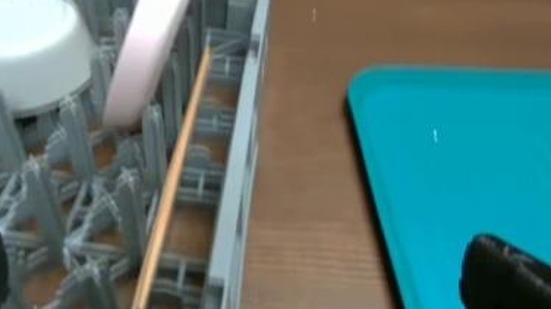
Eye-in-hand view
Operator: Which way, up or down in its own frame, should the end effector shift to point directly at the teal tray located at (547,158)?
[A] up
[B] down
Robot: B
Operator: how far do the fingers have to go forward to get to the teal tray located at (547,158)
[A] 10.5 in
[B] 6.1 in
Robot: A
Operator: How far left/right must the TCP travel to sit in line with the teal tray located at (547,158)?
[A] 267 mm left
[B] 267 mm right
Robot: B
